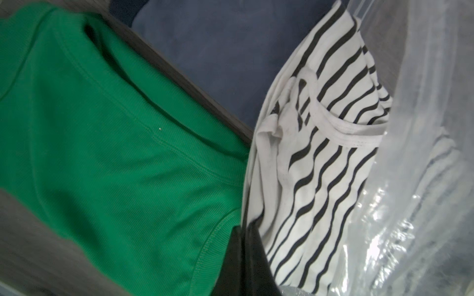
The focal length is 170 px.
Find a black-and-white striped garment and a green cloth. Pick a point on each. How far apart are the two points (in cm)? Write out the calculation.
Black-and-white striped garment: at (320, 130), depth: about 15.7 cm
Green cloth: at (122, 163), depth: about 15.0 cm
Gap across the image: about 18.4 cm
Depth gap = 15.7 - 15.0 = 0.7 cm
Distance = sqrt(gap across the image^2 + depth gap^2) = sqrt(18.4^2 + 0.7^2) = 18.4 cm
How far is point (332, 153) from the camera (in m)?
0.164
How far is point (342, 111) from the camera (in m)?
0.157
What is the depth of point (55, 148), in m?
0.141
